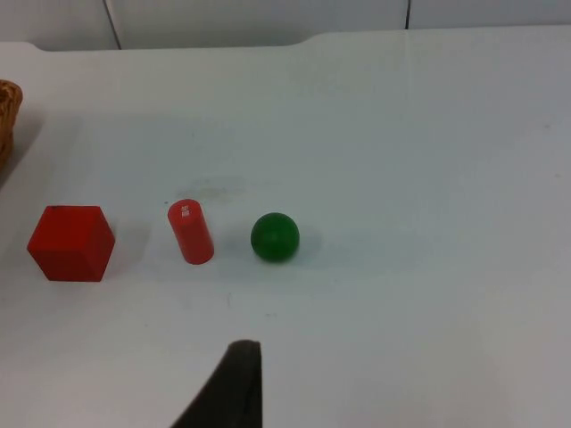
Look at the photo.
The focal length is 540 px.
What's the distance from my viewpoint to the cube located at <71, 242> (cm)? 45.5 centimeters
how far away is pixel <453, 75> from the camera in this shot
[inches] 25.5 inches
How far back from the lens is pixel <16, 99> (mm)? 567 millimeters
